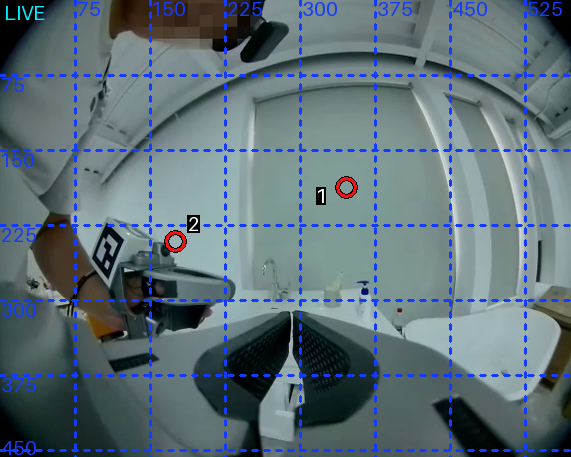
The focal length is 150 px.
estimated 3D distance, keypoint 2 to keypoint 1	1465 millimetres
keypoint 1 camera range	1007 millimetres
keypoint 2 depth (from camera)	1171 millimetres
